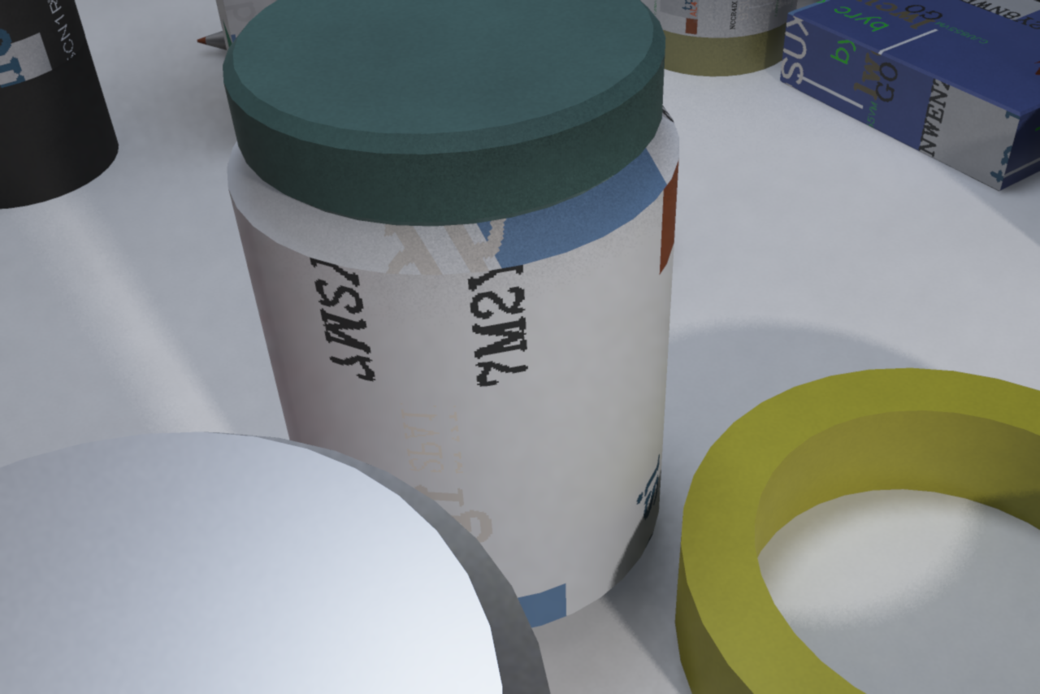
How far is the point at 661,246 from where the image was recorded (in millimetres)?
182

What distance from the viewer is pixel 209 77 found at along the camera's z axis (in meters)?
0.42

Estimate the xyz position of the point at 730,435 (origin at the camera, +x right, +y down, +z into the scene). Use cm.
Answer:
(4.3, 1.8, 22.8)

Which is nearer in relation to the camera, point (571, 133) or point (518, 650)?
point (518, 650)

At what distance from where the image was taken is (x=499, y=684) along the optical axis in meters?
0.09

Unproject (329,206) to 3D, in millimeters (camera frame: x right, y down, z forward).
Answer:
(-28, -20, 160)

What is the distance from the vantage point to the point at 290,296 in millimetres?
174

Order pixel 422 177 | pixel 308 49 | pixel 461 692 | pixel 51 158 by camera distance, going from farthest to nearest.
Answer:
1. pixel 51 158
2. pixel 308 49
3. pixel 422 177
4. pixel 461 692

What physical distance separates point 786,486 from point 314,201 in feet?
0.40

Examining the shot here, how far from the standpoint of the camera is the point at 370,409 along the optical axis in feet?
0.59

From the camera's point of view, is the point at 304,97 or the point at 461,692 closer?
the point at 461,692

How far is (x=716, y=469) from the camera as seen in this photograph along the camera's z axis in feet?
0.72

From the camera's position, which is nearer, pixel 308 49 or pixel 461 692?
pixel 461 692

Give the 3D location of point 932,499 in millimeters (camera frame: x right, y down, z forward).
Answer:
(91, 34, 244)

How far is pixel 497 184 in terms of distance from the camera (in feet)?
0.51

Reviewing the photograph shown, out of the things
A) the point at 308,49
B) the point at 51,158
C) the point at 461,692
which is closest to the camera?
the point at 461,692

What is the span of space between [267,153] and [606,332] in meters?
0.06

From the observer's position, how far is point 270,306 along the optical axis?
0.18 metres

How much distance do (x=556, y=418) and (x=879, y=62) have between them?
23.0 cm

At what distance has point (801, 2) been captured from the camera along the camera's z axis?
0.45 meters

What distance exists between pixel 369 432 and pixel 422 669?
98mm

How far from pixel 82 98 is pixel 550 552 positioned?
24.0 centimetres
